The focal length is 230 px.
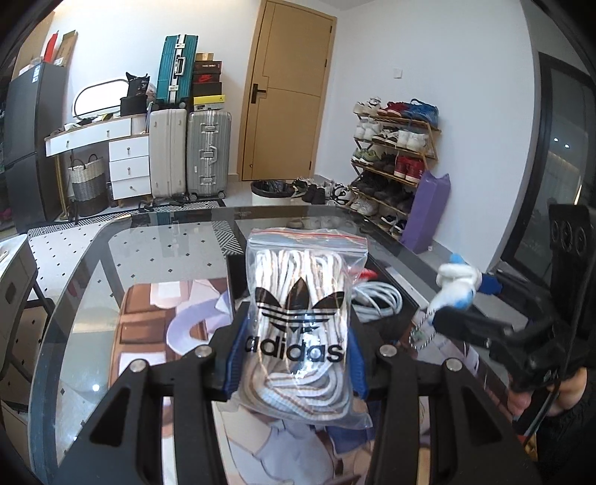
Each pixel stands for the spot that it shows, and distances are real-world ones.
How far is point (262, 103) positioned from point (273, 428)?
8.193ft

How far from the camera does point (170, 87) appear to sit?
1.197 meters

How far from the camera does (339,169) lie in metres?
2.343

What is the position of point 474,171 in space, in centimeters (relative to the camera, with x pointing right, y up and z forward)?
(116.4, 50.4, 110.5)

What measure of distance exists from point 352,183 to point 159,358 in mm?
1929

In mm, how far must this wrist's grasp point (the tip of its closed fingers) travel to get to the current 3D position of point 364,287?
125

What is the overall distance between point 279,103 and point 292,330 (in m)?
2.538

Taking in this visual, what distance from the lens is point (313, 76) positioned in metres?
2.046

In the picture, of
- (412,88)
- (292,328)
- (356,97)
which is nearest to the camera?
(292,328)

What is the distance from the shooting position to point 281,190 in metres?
1.397

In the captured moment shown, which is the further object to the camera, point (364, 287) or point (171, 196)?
point (171, 196)

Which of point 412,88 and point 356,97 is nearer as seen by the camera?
point 412,88

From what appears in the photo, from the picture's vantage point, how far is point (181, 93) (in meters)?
1.283

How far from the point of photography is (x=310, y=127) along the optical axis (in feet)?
7.891

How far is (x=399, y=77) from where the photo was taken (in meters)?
1.392

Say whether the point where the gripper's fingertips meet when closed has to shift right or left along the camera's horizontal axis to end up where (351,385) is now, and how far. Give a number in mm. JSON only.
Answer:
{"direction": "right", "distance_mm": 25}

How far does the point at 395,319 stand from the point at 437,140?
1.663 m

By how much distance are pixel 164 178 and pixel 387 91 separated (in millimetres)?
2016

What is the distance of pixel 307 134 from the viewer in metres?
2.438

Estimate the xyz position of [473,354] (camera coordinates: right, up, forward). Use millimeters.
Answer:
(255, -153, 229)

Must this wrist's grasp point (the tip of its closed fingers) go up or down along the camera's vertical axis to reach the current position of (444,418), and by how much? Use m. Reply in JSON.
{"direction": "down", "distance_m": 0.019}

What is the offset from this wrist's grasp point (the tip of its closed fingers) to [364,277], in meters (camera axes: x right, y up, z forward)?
(0.077, 0.001, 0.120)

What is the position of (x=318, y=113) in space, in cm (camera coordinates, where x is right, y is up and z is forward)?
(25.7, 156.5, 234.5)

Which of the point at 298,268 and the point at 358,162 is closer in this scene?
the point at 298,268

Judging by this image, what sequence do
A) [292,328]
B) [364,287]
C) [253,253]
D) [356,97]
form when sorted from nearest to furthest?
[292,328] < [253,253] < [364,287] < [356,97]

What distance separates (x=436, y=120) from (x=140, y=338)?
5.791 feet

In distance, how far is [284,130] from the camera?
2.281m
